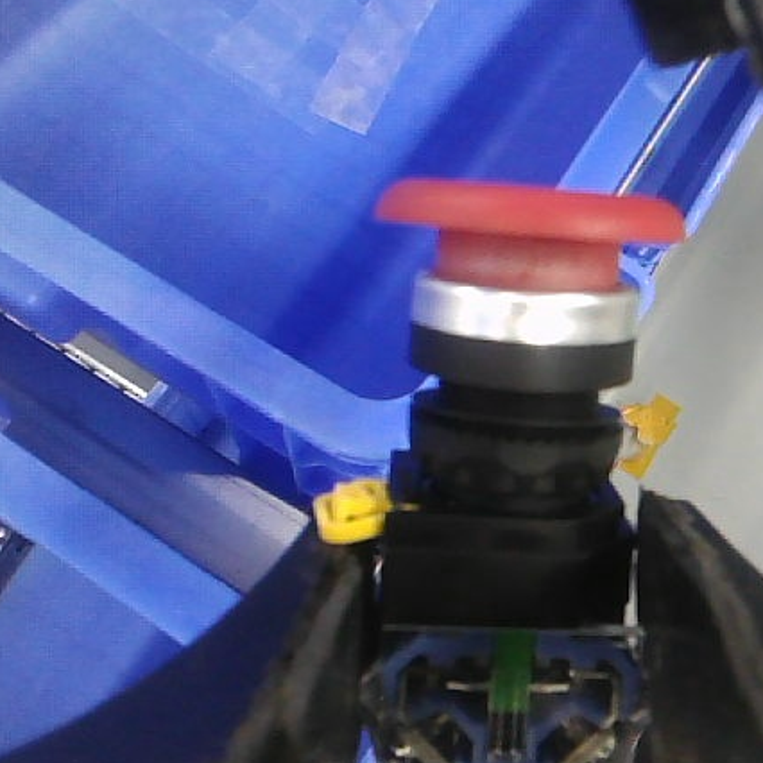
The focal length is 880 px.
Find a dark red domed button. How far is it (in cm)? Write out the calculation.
Pixel: (516, 239)
Opposite edges: (524, 289), (533, 187)
Span in the image = sqrt((533 - 524)^2 + (289 - 187)^2) = 102 px
True span: about 1.2 cm
Depth = focal length * true span / span in the image = 880 * 1.2 / 102 = 10.4 cm
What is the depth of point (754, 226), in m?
1.443
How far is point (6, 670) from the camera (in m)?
0.330
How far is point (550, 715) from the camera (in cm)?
11.7
